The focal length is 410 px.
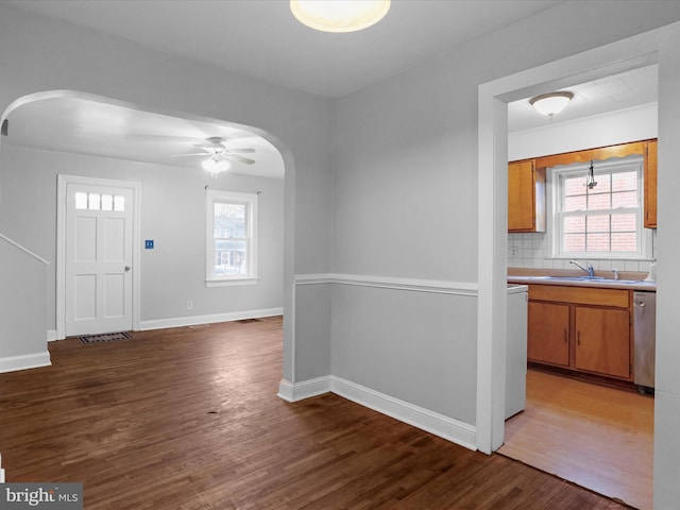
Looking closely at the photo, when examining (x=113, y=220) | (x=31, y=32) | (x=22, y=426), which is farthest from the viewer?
(x=113, y=220)

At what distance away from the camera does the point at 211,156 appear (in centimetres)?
540

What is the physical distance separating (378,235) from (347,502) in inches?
74.2

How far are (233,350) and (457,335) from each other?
3252 millimetres

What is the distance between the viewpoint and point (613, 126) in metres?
4.18

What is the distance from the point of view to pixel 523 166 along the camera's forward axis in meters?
4.87

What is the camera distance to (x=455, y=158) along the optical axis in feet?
8.96

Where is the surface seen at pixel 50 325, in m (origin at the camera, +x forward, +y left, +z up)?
(5.60, 3.96, -0.97)

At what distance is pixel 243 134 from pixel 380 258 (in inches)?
98.2

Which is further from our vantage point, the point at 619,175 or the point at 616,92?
the point at 619,175

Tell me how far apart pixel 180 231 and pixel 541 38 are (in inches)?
229

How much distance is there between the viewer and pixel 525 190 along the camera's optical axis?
4.83 meters

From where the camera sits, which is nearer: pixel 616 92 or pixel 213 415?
pixel 213 415

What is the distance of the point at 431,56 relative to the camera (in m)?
2.85

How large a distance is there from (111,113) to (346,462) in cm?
377

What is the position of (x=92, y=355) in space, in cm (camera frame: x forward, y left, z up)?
(483, 292, -118)

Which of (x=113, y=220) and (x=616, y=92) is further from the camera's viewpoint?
(x=113, y=220)

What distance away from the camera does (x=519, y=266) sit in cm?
514

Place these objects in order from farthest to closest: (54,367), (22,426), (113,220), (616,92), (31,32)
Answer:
1. (113,220)
2. (54,367)
3. (616,92)
4. (22,426)
5. (31,32)

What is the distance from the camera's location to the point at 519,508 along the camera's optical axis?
77.9 inches

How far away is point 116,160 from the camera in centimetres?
605

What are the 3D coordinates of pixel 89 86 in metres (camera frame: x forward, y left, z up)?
(2.47, 1.51, 1.02)

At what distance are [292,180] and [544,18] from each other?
2059 mm
